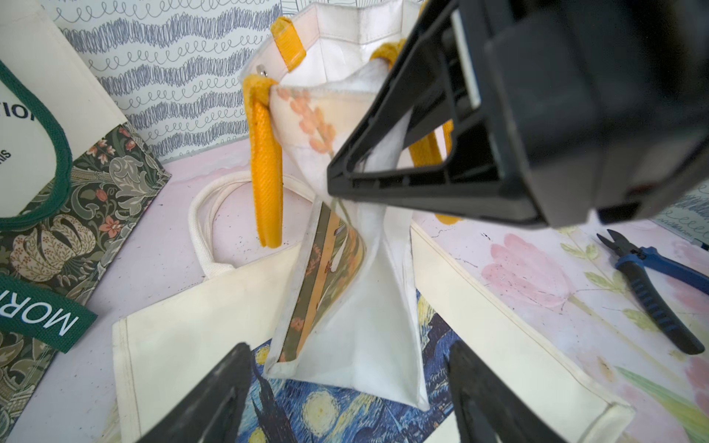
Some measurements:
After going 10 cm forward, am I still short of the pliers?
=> yes
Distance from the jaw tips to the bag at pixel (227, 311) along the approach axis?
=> 14 cm
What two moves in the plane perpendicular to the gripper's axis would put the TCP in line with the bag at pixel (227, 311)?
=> left 14 cm, down 13 cm
